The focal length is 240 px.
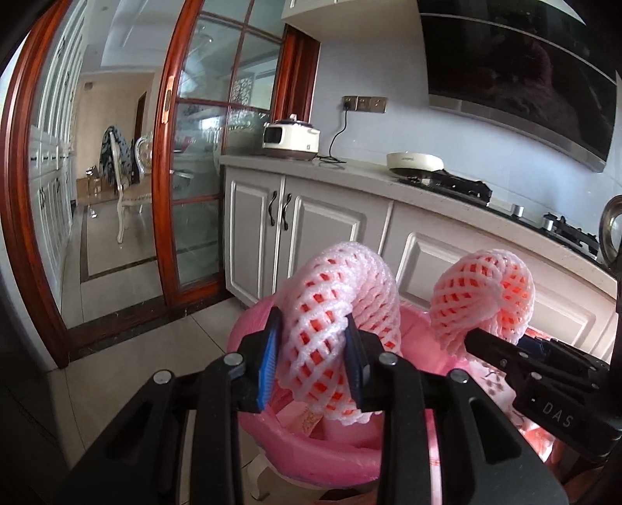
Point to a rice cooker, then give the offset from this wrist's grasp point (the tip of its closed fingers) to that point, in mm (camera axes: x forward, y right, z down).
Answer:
(292, 140), offset (852, -81, -547)

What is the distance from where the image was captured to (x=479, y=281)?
0.121 meters

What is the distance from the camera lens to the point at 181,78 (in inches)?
29.42

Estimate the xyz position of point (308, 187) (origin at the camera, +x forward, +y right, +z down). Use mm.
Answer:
(720, -6, -211)

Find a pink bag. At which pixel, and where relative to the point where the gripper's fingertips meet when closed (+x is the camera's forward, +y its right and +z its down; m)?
[311, 447], offset (-0.011, 0.001, 0.090)

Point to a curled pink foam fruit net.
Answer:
(338, 307)

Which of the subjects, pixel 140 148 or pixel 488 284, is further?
pixel 140 148

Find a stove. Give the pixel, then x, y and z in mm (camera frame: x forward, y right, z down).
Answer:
(459, 187), at (614, 458, -210)

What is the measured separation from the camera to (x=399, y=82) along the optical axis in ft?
2.941

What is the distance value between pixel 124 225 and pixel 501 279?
2.609m

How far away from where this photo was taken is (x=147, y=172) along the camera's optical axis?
2442 millimetres

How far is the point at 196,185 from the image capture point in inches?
42.46

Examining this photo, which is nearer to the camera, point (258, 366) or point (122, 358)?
point (258, 366)

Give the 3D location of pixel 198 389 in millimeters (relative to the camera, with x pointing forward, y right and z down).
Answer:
(66, -38, 45)

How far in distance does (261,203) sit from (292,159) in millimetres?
315

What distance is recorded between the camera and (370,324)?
0.401 ft

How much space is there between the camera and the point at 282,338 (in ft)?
0.331

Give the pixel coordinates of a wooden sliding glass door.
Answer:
(194, 175)

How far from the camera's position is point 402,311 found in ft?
0.971

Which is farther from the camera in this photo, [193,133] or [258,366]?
[193,133]

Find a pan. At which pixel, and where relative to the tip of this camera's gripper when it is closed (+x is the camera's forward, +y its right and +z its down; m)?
(414, 161), offset (0.604, 0.363, -0.361)

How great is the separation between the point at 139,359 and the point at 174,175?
2.843 ft

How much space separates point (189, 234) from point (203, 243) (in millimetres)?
110
